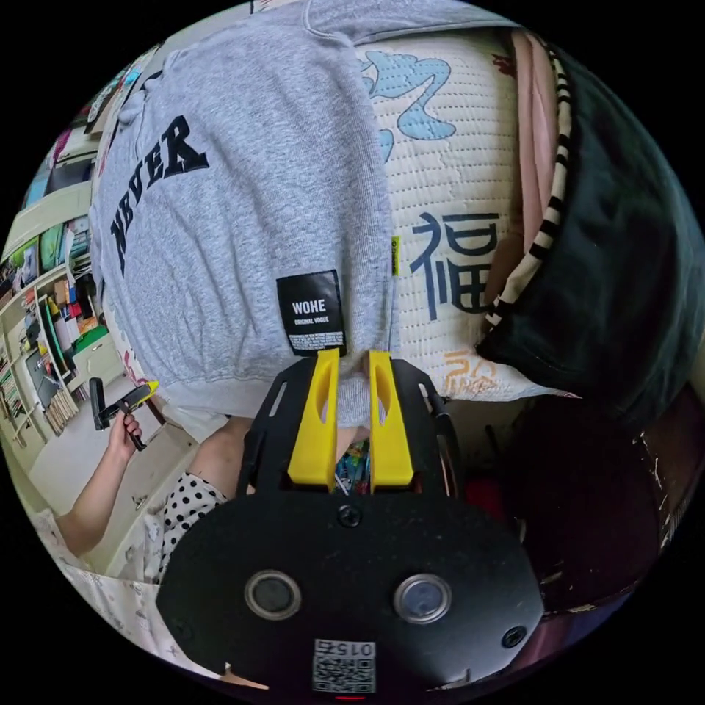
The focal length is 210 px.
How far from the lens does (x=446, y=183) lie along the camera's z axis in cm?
11.6

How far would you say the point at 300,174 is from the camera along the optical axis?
0.398 ft

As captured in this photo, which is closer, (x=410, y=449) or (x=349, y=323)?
(x=410, y=449)

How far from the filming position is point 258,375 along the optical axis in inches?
8.97

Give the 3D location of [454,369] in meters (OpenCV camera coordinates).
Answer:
(0.098, 0.010, 0.189)

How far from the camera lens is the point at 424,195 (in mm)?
126

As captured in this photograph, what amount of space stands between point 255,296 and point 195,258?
0.088 meters

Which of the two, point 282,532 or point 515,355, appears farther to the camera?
point 515,355

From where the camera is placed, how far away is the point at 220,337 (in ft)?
0.697

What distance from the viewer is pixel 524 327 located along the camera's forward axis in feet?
0.389

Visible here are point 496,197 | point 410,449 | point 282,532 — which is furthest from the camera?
point 496,197

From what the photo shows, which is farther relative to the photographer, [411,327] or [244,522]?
[411,327]

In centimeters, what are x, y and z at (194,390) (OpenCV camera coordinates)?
(-27.2, 5.3, 29.1)

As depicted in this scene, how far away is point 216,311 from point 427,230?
0.221 metres

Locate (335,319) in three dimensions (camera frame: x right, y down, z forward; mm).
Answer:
(-15, -33, 172)

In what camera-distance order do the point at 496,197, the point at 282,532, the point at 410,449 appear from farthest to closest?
the point at 496,197
the point at 410,449
the point at 282,532

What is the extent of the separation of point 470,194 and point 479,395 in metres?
0.198

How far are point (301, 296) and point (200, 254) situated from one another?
0.422 feet

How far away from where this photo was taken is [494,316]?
5.66 inches

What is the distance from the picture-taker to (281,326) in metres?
0.189

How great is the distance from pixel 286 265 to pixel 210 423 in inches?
30.52

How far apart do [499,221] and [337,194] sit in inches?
5.11

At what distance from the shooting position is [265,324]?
0.189 metres
